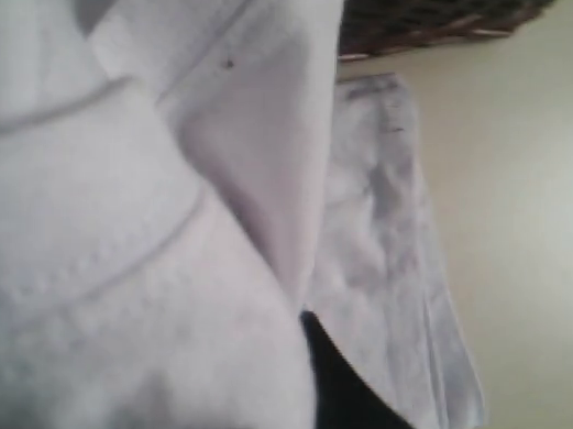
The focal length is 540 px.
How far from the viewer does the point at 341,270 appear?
31.6cm

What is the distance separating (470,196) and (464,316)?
0.248ft

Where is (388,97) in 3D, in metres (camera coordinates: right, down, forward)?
(0.064, -0.073, 0.341)

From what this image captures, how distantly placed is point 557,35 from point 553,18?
13 millimetres

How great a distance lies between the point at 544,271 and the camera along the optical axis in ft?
1.20

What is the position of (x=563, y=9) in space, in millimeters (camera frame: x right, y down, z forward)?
(199, -148, 402)

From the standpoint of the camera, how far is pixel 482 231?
352mm

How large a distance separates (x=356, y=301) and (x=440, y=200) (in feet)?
0.28

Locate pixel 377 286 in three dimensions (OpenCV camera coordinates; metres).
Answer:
(0.053, 0.042, 0.320)

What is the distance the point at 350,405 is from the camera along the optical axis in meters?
0.08

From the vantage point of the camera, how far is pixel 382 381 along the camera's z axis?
31.1 cm

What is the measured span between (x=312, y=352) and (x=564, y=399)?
0.33m

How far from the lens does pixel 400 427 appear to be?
7.5cm

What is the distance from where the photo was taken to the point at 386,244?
0.33 m

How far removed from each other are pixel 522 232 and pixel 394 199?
97mm

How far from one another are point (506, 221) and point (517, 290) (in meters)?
0.04

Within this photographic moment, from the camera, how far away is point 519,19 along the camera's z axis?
1.092 feet

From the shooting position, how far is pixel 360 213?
1.065 feet
